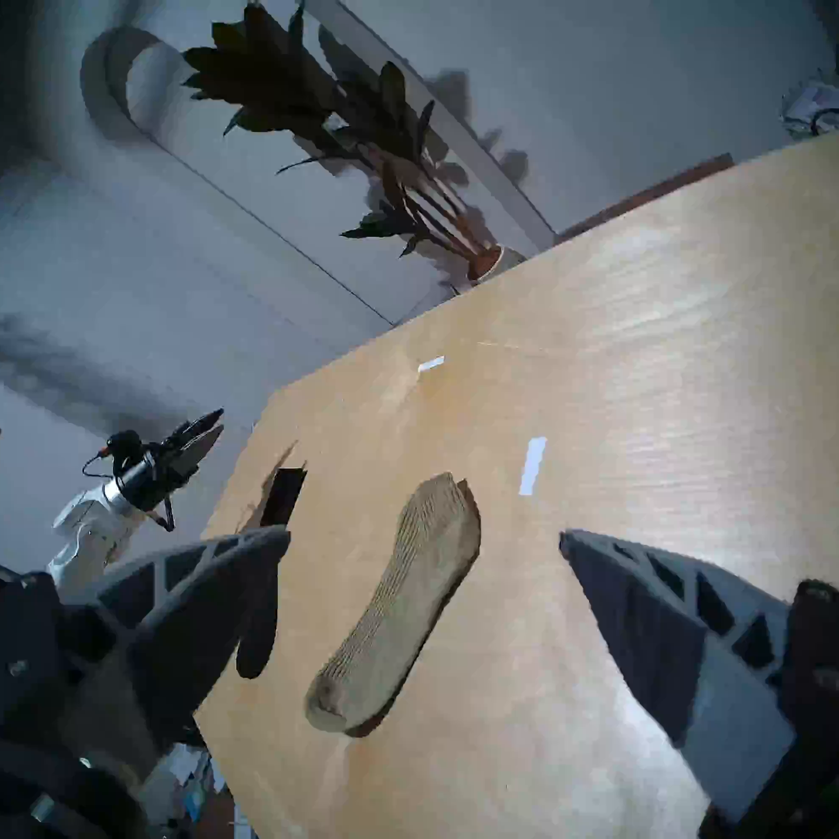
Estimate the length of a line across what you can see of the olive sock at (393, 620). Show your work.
Actual span ~ 21.1 cm
Opposite edges: (335, 732), (466, 482)
Span in the image = sqrt((466 - 335)**2 + (732 - 482)**2) = 282 px
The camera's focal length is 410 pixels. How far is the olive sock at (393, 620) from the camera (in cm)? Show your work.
Depth = focal length * actual span / span in the image = 410 * 21.1 / 282 = 30.7 cm
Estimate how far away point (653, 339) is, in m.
0.260
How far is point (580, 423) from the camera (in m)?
0.274
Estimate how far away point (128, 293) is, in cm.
213.9
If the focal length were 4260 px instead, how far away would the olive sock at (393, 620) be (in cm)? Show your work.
Depth = focal length * actual span / span in the image = 4260 * 21.1 / 282 = 318.7 cm
